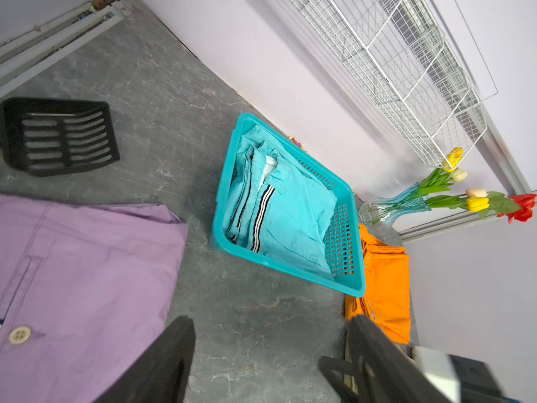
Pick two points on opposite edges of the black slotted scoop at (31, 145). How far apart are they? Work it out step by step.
Real size: about 10.3 cm
Edges: (31, 97), (31, 175)
Size in the image = 175 - 97 = 78 px
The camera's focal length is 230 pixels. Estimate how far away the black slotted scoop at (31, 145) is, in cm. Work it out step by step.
Depth = focal length * real size / size in the image = 230 * 10.3 / 78 = 30.4 cm
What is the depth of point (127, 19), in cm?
47.1
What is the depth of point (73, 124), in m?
0.329
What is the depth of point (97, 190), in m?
0.327
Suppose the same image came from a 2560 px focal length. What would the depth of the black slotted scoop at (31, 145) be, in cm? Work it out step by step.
Depth = focal length * real size / size in the image = 2560 * 10.3 / 78 = 338.1 cm
